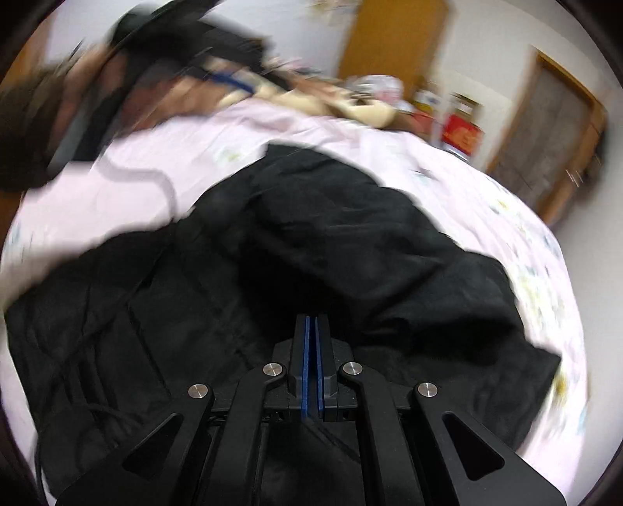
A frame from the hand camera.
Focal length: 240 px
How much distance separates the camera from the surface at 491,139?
~1679 millimeters.
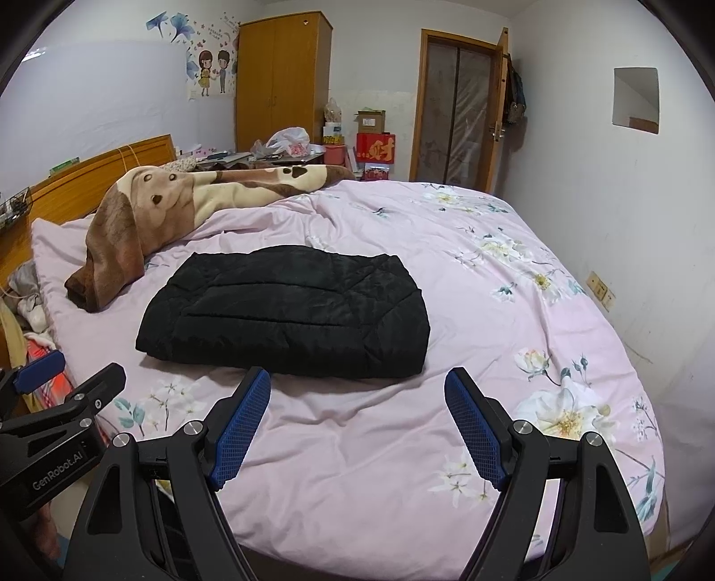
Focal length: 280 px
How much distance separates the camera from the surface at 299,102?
~1958 millimeters.
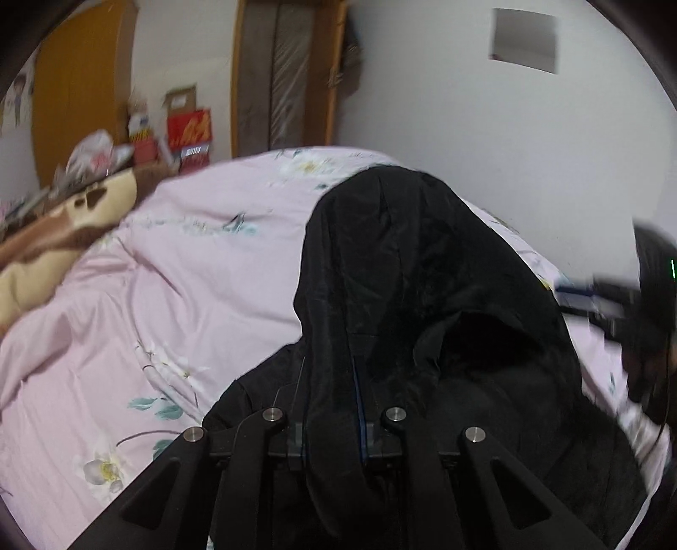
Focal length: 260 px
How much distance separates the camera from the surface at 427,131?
~1328 millimeters.
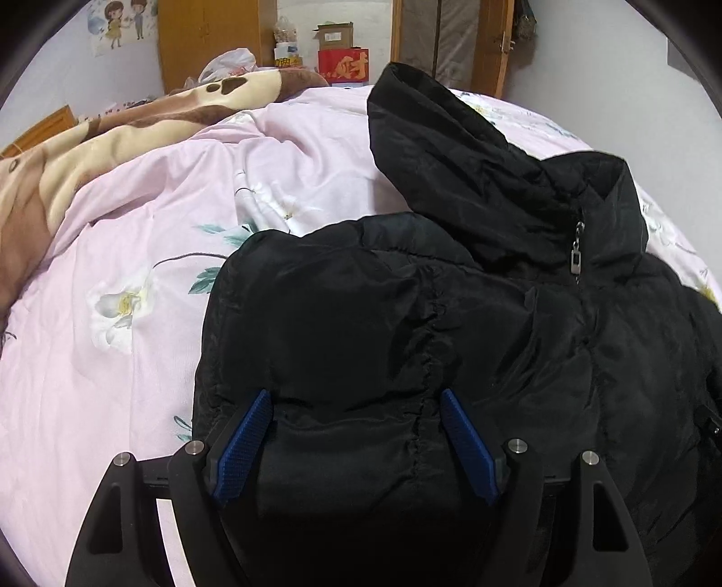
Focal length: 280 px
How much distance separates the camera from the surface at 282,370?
~106 millimeters.
